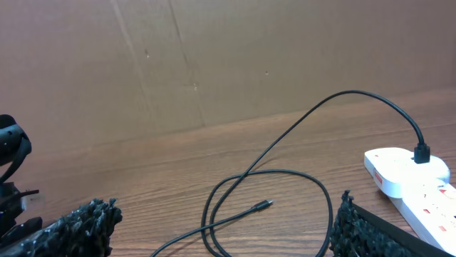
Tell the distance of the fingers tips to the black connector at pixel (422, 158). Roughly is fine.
28 centimetres.
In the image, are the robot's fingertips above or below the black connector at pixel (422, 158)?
Below.
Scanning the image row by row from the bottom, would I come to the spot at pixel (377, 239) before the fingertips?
Yes.
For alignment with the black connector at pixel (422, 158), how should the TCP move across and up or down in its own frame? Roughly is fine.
22 centimetres to the right and 7 centimetres down.
